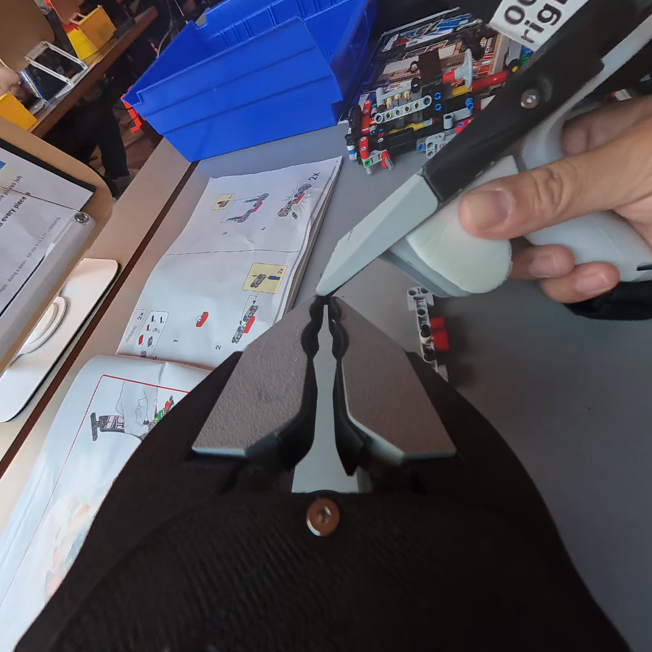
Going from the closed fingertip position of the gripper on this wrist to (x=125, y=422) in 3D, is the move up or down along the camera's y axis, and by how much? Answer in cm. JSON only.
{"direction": "down", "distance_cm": 9.4}

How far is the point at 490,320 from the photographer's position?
16.9cm

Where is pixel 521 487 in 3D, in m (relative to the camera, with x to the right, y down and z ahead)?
(0.041, 0.034, 0.058)

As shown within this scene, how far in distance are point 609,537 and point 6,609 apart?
37.2 centimetres

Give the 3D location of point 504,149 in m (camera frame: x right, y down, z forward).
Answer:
(0.062, -0.061, 0.095)

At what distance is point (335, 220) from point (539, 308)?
0.583 ft

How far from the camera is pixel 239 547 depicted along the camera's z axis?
0.151 feet

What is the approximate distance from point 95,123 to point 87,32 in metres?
0.420

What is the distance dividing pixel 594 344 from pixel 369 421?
0.493ft

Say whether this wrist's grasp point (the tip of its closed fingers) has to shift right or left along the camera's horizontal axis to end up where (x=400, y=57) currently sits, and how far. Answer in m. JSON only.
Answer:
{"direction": "right", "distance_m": 0.095}

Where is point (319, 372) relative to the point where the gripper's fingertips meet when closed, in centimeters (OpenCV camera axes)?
(-0.5, 4.8, 4.3)

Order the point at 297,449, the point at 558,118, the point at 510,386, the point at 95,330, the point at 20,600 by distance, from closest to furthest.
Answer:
the point at 297,449, the point at 558,118, the point at 510,386, the point at 20,600, the point at 95,330

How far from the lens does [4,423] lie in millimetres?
312

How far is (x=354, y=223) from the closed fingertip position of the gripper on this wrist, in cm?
12.7

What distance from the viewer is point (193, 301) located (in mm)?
267

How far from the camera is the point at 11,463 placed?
27.6 cm

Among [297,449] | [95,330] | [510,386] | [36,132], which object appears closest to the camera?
[297,449]

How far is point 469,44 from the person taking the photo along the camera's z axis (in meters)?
0.300

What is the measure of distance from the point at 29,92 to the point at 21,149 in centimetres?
181.5

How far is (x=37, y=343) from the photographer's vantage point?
349 millimetres

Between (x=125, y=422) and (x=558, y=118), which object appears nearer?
(x=558, y=118)

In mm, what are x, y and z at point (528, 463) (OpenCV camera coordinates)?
(99, 67, 133)

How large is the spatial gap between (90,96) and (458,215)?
215.7 cm

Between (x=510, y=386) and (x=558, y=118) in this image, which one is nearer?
(x=558, y=118)

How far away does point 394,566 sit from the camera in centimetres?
4.4

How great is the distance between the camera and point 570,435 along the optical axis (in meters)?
0.132
